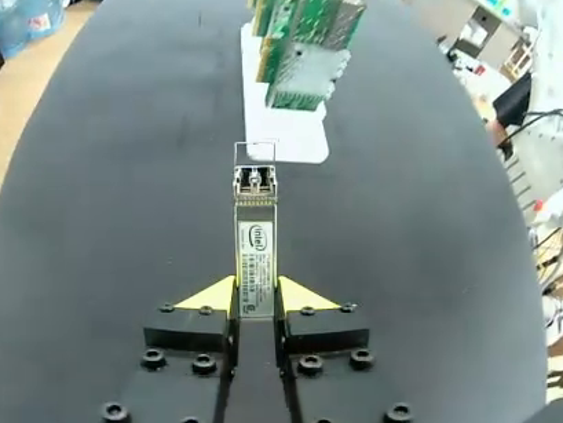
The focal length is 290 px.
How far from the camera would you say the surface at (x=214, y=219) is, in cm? I'd say 23.6 centimetres.
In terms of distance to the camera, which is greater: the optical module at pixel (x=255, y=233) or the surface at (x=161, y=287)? That would be the surface at (x=161, y=287).
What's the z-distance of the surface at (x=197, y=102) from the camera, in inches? Around 11.0 inches.
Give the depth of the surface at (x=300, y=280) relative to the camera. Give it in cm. 23.4 centimetres, roughly.
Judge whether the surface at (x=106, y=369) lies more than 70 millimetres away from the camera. Yes.
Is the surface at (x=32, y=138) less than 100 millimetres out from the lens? No.
